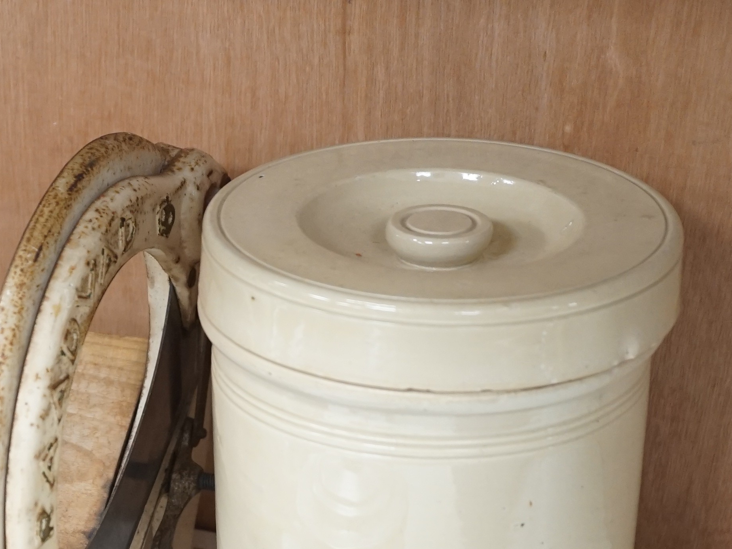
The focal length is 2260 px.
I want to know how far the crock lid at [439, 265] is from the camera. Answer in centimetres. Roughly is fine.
Roughly 92 centimetres.
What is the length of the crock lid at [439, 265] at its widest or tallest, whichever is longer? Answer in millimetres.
Looks like 192 millimetres.
